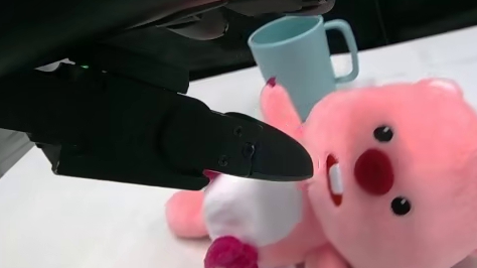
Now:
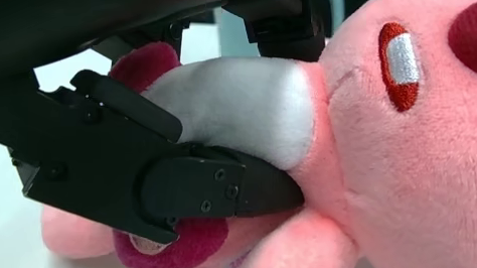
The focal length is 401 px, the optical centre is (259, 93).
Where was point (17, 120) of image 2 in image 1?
on the gripper
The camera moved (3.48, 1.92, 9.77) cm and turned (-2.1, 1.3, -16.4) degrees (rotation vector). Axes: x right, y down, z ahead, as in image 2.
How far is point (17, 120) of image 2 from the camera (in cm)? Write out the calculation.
Match in image 1: it moves with the camera, so can't triangulate
Estimated depth: about 7.3 cm
